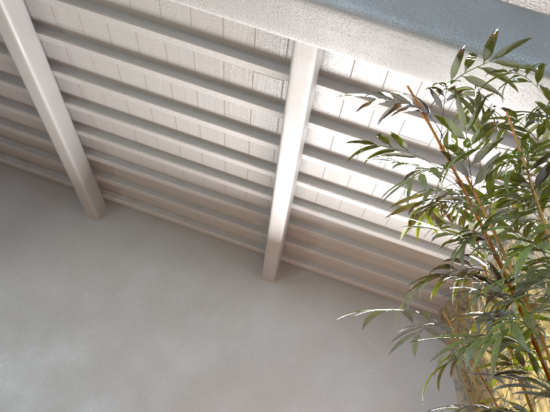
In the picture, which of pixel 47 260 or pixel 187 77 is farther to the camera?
pixel 47 260

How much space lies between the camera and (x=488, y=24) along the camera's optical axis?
107 inches

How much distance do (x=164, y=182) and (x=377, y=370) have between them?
2.83 m

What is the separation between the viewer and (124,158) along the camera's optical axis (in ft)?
20.1

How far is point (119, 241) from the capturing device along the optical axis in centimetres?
701

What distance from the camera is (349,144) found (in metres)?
4.63

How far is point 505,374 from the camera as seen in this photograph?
2046mm

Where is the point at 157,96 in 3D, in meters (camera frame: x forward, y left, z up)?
(4.95, 0.88, 0.82)

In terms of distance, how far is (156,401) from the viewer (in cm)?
632

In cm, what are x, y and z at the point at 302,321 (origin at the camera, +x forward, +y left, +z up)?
(676, -28, -119)

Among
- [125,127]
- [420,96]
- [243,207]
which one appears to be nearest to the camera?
[420,96]

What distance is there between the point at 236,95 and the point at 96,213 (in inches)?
119

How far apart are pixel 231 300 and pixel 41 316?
193cm

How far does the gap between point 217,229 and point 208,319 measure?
93cm

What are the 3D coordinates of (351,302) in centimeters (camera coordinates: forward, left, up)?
(688, -80, -102)

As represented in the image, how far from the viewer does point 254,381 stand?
21.2ft

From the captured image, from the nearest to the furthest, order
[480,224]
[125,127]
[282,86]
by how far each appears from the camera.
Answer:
1. [480,224]
2. [282,86]
3. [125,127]

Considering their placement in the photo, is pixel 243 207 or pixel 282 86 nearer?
pixel 282 86

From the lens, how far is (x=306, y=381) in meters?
6.50

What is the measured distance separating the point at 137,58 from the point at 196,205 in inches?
84.9

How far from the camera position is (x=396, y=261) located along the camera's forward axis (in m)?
5.90

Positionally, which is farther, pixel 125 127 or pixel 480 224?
pixel 125 127

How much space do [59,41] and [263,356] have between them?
141 inches
